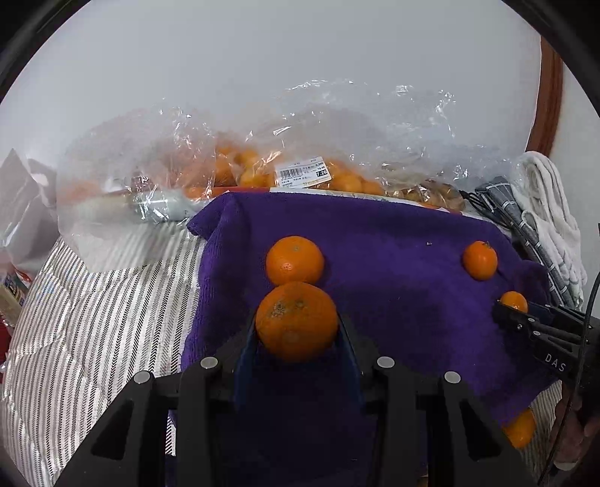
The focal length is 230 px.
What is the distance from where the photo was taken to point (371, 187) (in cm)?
24.9

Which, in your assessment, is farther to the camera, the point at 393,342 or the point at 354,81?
the point at 354,81

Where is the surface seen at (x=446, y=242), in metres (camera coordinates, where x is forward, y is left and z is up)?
(0.218, -0.168, 0.019)

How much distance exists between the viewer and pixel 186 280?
163 mm

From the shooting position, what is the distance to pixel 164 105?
196 millimetres

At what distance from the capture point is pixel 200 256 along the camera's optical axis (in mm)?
181

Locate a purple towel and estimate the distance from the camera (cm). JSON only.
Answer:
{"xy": [394, 262], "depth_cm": 19.3}

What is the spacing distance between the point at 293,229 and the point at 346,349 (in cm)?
12.4

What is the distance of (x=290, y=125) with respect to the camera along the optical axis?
0.747ft

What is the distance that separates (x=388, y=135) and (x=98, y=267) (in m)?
0.367

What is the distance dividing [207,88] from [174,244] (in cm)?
21.9

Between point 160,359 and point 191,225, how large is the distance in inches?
4.02

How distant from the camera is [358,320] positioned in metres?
0.149

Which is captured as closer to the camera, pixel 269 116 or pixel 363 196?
pixel 363 196

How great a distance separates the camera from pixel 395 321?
0.149 metres

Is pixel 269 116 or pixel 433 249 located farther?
pixel 269 116

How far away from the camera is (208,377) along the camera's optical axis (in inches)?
2.65

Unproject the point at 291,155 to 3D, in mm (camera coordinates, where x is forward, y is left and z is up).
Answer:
(237, 5, 116)

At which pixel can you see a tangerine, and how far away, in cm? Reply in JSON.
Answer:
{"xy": [296, 322], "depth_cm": 9.7}

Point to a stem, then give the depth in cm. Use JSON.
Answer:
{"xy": [485, 244], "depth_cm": 17.9}
